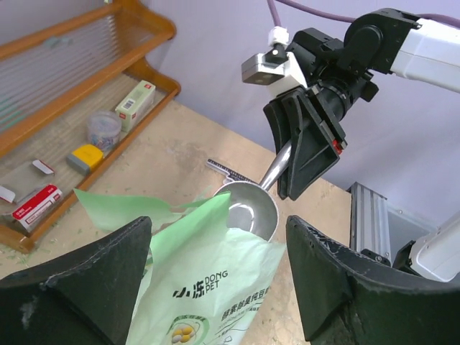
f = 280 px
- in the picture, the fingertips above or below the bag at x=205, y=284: above
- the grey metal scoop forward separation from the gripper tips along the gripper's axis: 12 cm
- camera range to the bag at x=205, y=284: 24 cm
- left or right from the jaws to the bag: left
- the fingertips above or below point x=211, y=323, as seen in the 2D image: above
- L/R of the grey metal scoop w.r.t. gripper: right
